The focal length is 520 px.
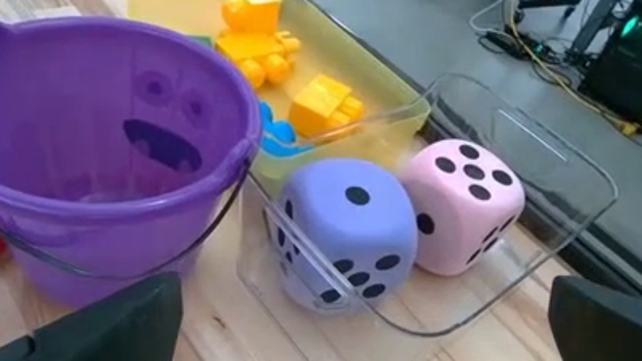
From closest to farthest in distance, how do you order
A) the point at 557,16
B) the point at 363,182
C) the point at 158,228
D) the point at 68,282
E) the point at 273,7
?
1. the point at 158,228
2. the point at 68,282
3. the point at 363,182
4. the point at 273,7
5. the point at 557,16

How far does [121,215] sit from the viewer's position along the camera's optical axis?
228mm

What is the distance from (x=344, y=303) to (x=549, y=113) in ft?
8.300

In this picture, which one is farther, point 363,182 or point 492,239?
point 492,239

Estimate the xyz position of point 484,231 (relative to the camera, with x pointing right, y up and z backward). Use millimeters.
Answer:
(119, -37, -380)

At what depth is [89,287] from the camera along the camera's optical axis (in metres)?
0.288

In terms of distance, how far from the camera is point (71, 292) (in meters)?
0.296

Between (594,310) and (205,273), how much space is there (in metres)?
0.315

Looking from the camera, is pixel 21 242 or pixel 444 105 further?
pixel 444 105

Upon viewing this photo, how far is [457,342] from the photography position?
0.384 m

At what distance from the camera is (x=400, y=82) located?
49.9cm

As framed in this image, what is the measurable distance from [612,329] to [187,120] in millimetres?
313

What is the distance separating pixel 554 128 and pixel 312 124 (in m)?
2.235

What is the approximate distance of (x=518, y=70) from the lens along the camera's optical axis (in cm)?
278.2

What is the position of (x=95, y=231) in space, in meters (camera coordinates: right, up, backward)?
(-0.101, -0.023, -0.233)

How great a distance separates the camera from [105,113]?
1.182ft

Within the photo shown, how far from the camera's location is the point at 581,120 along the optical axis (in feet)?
8.361

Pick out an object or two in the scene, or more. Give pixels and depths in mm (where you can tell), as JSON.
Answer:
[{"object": "purple die", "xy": [349, 232], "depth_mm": 321}, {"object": "clear tray", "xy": [549, 190]}, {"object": "purple cup", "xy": [87, 155], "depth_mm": 369}]
